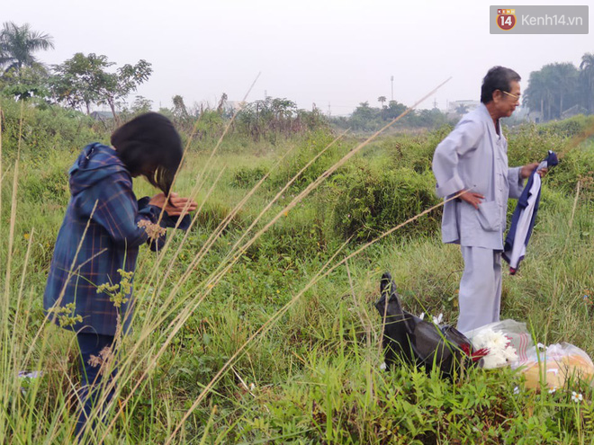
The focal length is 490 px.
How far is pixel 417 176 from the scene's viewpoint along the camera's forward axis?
5719 mm

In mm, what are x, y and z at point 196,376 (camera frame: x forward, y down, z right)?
(2703, 856, -558)

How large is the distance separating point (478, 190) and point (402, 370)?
5.12ft

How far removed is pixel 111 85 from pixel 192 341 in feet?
52.6

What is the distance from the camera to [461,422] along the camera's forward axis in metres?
1.72

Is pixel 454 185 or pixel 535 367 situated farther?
pixel 454 185

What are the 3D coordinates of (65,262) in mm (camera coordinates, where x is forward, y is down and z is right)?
(1977, 161, -943)

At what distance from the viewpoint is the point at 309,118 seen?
13.4 metres

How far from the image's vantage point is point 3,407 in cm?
118

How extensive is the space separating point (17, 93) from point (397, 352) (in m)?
15.2

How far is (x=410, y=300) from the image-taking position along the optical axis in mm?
3633

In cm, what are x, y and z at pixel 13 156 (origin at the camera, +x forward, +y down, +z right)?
(745, -101, -436)

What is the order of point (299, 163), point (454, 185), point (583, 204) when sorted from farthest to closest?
point (299, 163)
point (583, 204)
point (454, 185)

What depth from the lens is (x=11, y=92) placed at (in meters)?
13.5

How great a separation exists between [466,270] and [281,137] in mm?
10407

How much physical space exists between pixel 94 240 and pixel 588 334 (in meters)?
2.88

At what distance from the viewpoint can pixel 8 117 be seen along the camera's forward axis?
9.23 metres

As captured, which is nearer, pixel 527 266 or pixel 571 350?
pixel 571 350

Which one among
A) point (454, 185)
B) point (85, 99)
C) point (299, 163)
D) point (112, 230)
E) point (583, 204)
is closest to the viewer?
point (112, 230)

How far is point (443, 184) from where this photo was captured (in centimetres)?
297

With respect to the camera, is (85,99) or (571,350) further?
(85,99)

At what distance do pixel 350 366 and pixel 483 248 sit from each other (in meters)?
1.31

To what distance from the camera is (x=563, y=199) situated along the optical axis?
5461mm
